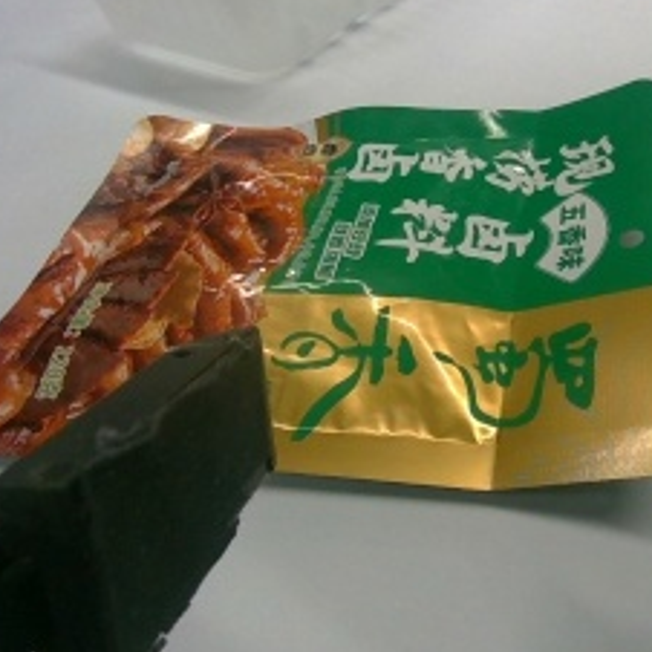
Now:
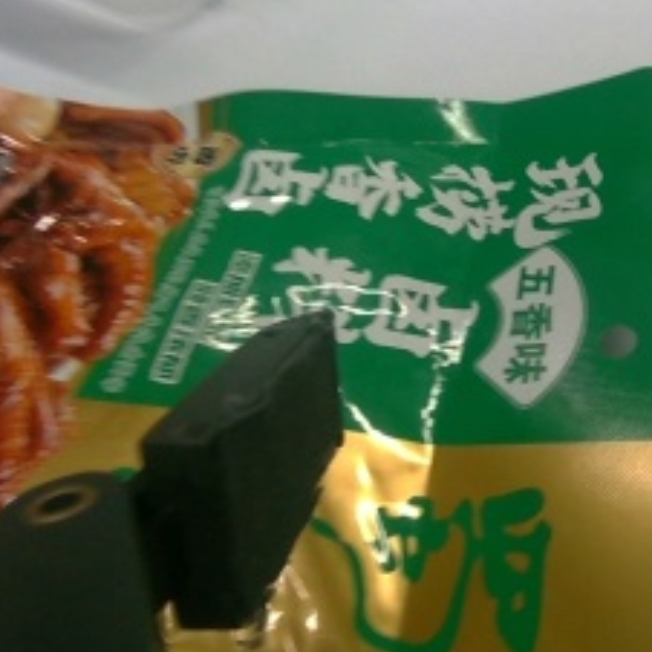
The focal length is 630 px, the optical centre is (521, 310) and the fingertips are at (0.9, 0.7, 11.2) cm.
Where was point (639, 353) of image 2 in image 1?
[646, 242]
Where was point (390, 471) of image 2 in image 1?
[485, 327]
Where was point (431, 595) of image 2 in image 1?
[519, 390]
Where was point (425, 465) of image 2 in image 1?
[507, 324]
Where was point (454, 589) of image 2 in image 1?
[535, 384]
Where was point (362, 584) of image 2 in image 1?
[472, 389]
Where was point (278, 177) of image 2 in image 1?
[384, 160]
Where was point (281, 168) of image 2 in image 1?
[385, 154]
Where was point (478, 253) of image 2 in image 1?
[529, 202]
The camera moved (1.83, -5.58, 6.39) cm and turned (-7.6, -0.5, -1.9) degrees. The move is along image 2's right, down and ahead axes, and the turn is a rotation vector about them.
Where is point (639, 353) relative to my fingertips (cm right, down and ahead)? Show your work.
Match in image 1: (646, 242)
Lens distortion: small
Without the rotation = (646, 242) rotated by (7.6, 0.5, 1.9) degrees = (658, 160)
Disparity in y = 160 − 353 = -193 px
Pixels from centre = 160 − 310 = -150 px
Depth = (focal length × move down − pixels from centre × move ahead) ÷ disparity = (630 × (-5.58) − (-150) × 6.39) ÷ (-193) = (-3515.4 − (-958.5)) ÷ (-193) = -2556.9 ÷ (-193) = 13.2 cm
Right of the camera = (x − centre x) × depth ÷ focal length = (639 − 521) × 13.2 ÷ 630 = 2.5 cm
Down from the camera = (y − centre y) × depth ÷ focal length = (353 − 310) × 13.2 ÷ 630 = 0.9 cm
Offset = (right, down, depth) − fingertips = (2.5, 0.9, 13.2) − (0.9, 0.7, 11.2) = (1.6, 0.2, 2.0) cm
Would the fingertips close on that exact spot? no
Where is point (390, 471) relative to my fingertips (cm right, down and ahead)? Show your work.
Match in image 1: (485, 327)
Lens distortion: small
Without the rotation = (485, 327) rotated by (7.6, 0.5, 1.9) degrees = (491, 242)
Disparity in y = 242 − 471 = -229 px
Pixels from centre = 242 − 310 = -68 px
Depth = (focal length × move down − pixels from centre × move ahead) ÷ disparity = (630 × (-5.58) − (-68) × 6.39) ÷ (-229) = (-3515.4 − (-434.52)) ÷ (-229) = -3080.88 ÷ (-229) = 13.5 cm
Right of the camera = (x − centre x) × depth ÷ focal length = (390 − 521) × 13.5 ÷ 630 = -2.8 cm
Down from the camera = (y − centre y) × depth ÷ focal length = (471 − 310) × 13.5 ÷ 630 = 3.5 cm
Offset = (right, down, depth) − fingertips = (-2.8, 3.5, 13.5) − (0.9, 0.7, 11.2) = (-3.7, 2.8, 2.3) cm
Would the fingertips close on that exact spot? no
